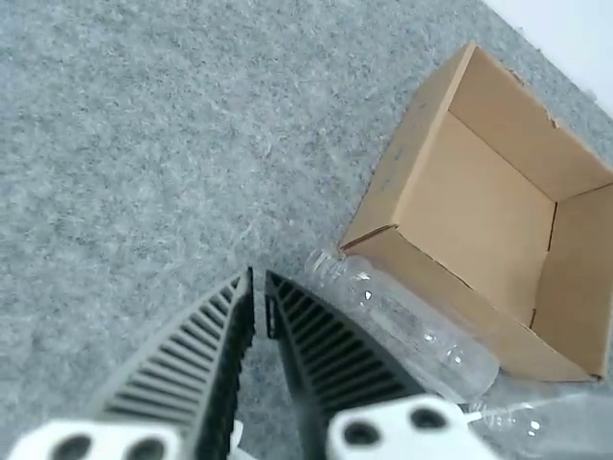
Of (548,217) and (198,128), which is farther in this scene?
(548,217)

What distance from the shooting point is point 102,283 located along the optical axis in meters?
0.193

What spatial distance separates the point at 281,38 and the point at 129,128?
11.9 centimetres

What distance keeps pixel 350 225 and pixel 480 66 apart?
161 millimetres

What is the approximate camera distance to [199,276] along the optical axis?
0.689ft

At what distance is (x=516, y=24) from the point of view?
0.456 meters

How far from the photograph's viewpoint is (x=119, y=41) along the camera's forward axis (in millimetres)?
238

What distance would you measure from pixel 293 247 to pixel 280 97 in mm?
97

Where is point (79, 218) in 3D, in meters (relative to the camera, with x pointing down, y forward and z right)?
(-0.007, 0.199, -0.104)

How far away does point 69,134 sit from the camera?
21.0 cm

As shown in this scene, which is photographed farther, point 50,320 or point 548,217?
point 548,217

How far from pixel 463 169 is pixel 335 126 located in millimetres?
120

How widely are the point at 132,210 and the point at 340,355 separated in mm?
150

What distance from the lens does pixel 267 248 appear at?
0.750ft

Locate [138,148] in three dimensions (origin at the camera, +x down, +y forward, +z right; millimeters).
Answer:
(-44, 221, -85)

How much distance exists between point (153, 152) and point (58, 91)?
5.3cm

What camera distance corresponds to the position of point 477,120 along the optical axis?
341 millimetres

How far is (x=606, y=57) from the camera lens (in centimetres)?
44.9

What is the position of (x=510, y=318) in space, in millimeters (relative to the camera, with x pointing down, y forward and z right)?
(42, 216, 102)

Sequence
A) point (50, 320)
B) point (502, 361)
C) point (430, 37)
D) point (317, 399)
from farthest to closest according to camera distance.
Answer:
point (430, 37) > point (502, 361) > point (50, 320) > point (317, 399)

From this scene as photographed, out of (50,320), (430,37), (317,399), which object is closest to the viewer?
(317,399)

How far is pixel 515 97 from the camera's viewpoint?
0.313 meters

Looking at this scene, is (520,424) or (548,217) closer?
(520,424)
